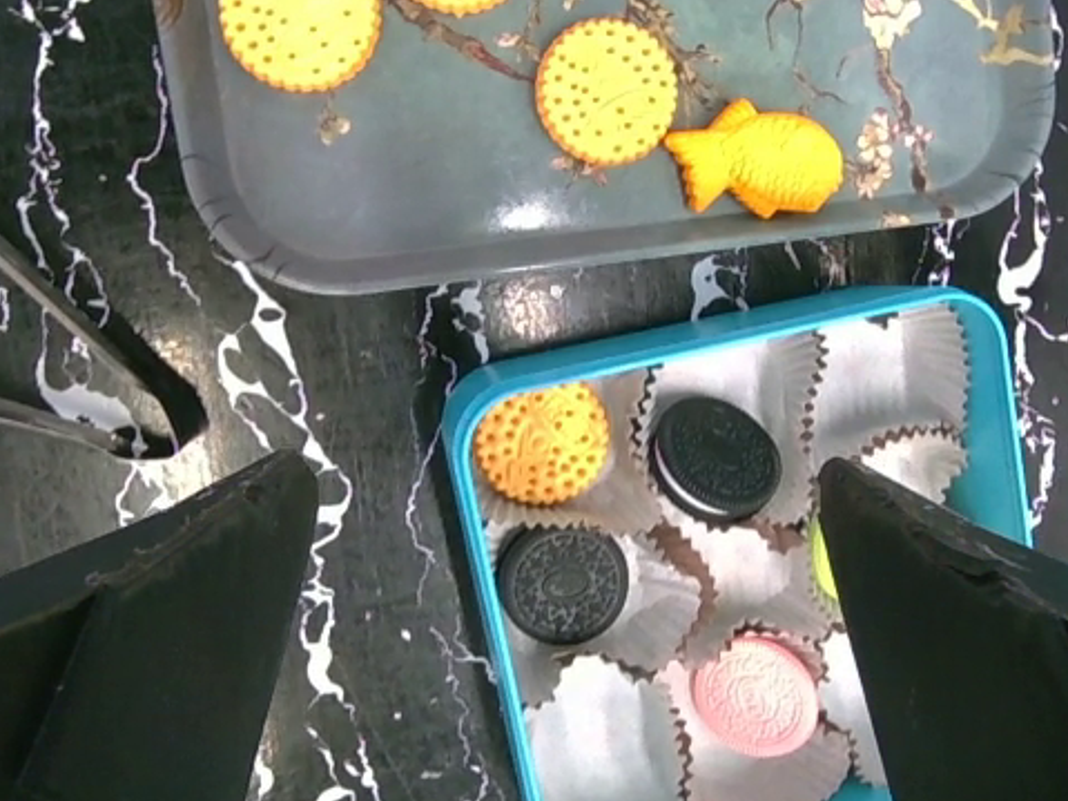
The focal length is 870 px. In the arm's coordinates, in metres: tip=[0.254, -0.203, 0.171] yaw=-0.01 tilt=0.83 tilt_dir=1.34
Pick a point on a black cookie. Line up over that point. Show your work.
Black cookie: at (562, 578)
Spot straight below the gripper: (490, 410)
Error right in the picture ≈ 0.032 m
Error up in the picture ≈ -0.064 m
Picture right, in the arm's axes = (cos(yaw), sin(yaw)) = (cos(-0.01), sin(-0.01)) = (1.000, -0.010)
Picture up, in the arm's axes = (-sin(yaw), cos(yaw)) = (0.010, 1.000)
Move = error right × picture right + error up × picture up = 0.032 × (1.000, -0.010) + (-0.064) × (0.010, 1.000) = (0.031, -0.064) m
Goal = tip + move = (0.254, -0.203) + (0.031, -0.064) = (0.285, -0.267) m
Length of the move = √(0.031² + (-0.064)²) = 0.071 m
Lined up already (within 0.02 m)? 0.071 ≥ 0.02, so no
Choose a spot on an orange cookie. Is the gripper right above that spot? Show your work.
Orange cookie: at (607, 79)
Spot straight below the gripper: (490, 410)
Error right in the picture ≈ 0.043 m
Error up in the picture ≈ 0.105 m
Picture right, in the arm's axes = (cos(yaw), sin(yaw)) = (cos(-0.01), sin(-0.01)) = (1.000, -0.010)
Picture up, in the arm's axes = (-sin(yaw), cos(yaw)) = (0.010, 1.000)
Move = error right × picture right + error up × picture up = 0.043 × (1.000, -0.010) + 0.105 × (0.010, 1.000) = (0.044, 0.105) m
Goal = tip + move = (0.254, -0.203) + (0.044, 0.105) = (0.298, -0.098) m
Length of the move = √(0.044² + 0.105²) = 0.114 m
Lined up (within 0.02 m)? 0.114 ≥ 0.02, so no
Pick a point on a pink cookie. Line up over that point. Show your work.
Pink cookie: at (754, 692)
Spot straight below the gripper: (490, 410)
Error right in the picture ≈ 0.101 m
Error up in the picture ≈ -0.108 m
Picture right, in the arm's axes = (cos(yaw), sin(yaw)) = (cos(-0.01), sin(-0.01)) = (1.000, -0.010)
Picture up, in the arm's axes = (-sin(yaw), cos(yaw)) = (0.010, 1.000)
Move = error right × picture right + error up × picture up = 0.101 × (1.000, -0.010) + (-0.108) × (0.010, 1.000) = (0.100, -0.109) m
Goal = tip + move = (0.254, -0.203) + (0.100, -0.109) = (0.354, -0.312) m
Length of the move = √(0.100² + (-0.109)²) = 0.148 m
Lined up already (within 0.02 m)? 0.148 ≥ 0.02, so no
